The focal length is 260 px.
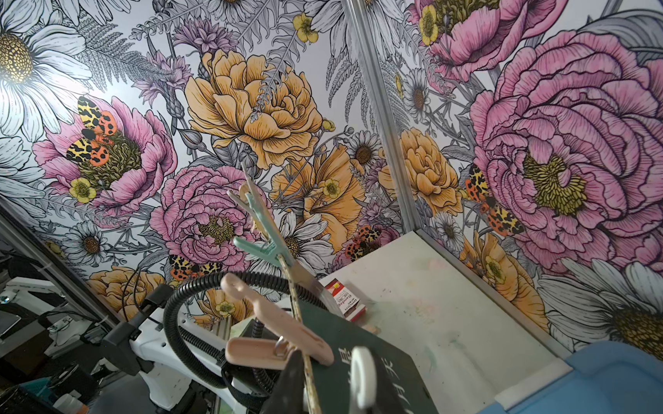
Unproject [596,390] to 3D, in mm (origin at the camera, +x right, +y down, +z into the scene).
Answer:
(290, 187, 278)

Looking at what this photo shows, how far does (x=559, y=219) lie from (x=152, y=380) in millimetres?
749

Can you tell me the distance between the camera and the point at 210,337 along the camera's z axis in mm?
360

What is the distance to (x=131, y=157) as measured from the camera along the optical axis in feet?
2.22

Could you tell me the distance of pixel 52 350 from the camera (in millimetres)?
1110

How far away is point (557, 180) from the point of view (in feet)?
1.25

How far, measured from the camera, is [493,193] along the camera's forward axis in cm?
52.0

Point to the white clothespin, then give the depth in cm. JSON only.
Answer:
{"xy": [364, 375], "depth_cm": 7.8}

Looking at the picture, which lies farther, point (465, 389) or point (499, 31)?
point (465, 389)

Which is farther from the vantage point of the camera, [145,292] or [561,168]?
[145,292]

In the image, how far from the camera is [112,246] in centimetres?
73.5

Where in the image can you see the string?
(312,394)

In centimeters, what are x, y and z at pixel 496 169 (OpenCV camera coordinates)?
(30.9, -6.4, 48.4)

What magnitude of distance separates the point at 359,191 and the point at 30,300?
0.95 metres

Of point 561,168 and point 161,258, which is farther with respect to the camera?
point 161,258

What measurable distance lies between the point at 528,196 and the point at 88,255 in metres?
1.07

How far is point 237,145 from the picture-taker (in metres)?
0.73

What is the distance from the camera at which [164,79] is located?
0.64 m

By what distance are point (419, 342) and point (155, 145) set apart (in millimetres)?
794
